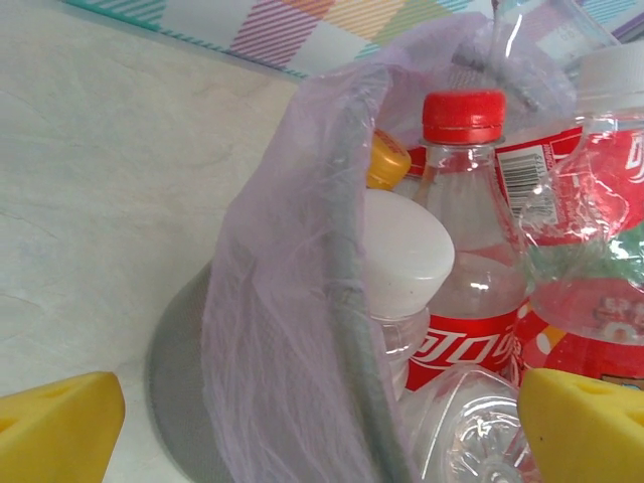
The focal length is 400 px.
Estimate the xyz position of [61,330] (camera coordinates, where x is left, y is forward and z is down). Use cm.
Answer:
(18.8, 29.0, 6.5)

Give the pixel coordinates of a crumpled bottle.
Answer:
[564, 201]

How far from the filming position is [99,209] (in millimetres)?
335

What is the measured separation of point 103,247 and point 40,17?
22.7 centimetres

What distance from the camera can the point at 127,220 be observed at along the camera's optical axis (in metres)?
0.345

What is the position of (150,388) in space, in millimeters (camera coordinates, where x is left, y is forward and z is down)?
(132, 311, 116)

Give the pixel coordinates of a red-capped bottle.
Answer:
[463, 302]

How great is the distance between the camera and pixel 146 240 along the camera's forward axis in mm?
349

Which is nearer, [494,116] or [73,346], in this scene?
[494,116]

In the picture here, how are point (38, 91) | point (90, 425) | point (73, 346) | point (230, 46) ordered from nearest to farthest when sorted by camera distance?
point (90, 425)
point (73, 346)
point (38, 91)
point (230, 46)

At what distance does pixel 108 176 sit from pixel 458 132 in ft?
1.023

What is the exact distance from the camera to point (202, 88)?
44.5 centimetres

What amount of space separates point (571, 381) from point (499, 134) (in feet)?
0.326

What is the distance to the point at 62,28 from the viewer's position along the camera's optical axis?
0.370m

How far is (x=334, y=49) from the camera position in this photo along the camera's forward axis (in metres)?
0.547

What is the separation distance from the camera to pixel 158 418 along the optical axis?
0.304 meters

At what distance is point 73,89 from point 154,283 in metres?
0.193

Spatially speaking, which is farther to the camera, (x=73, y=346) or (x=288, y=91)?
(x=288, y=91)

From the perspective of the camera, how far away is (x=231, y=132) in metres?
0.448
